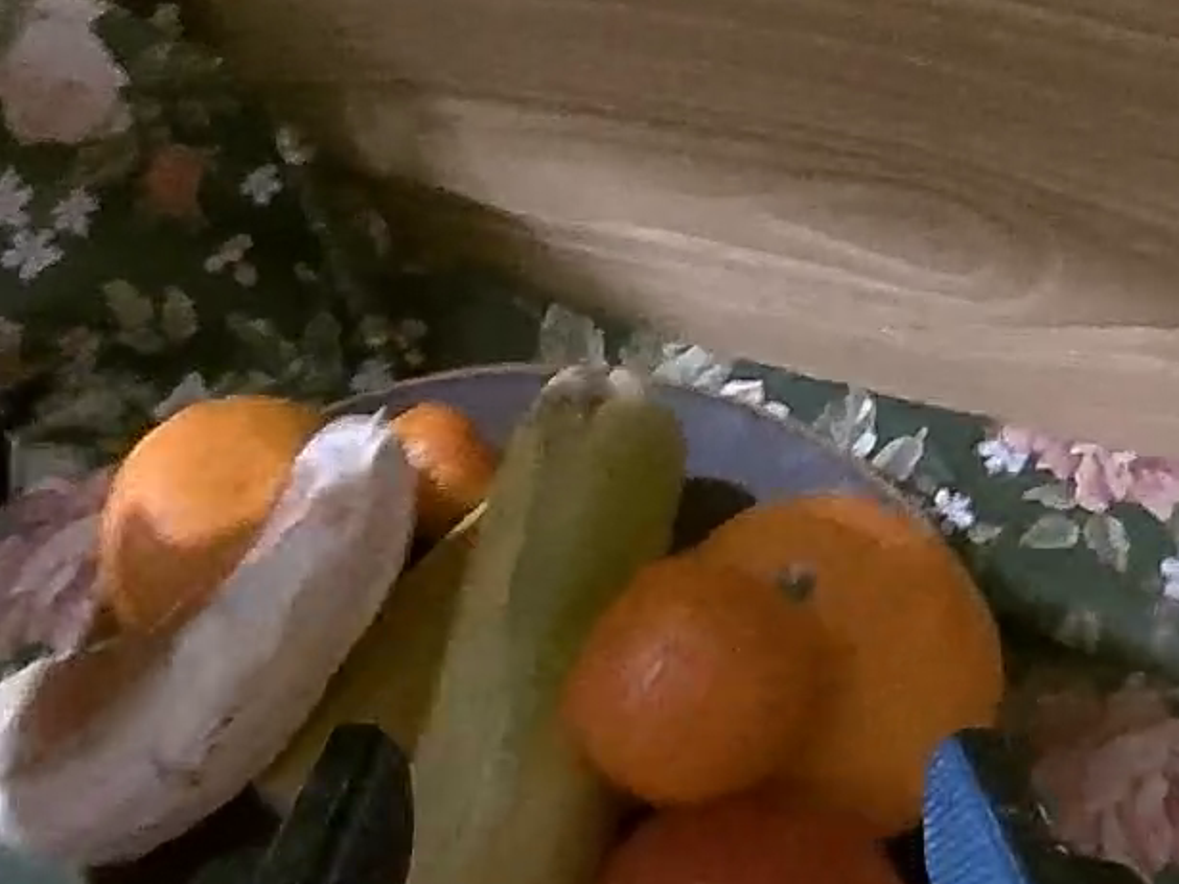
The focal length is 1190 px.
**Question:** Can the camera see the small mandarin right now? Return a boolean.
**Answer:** true

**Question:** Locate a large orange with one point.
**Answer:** (x=863, y=614)

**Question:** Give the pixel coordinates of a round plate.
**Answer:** (x=794, y=449)

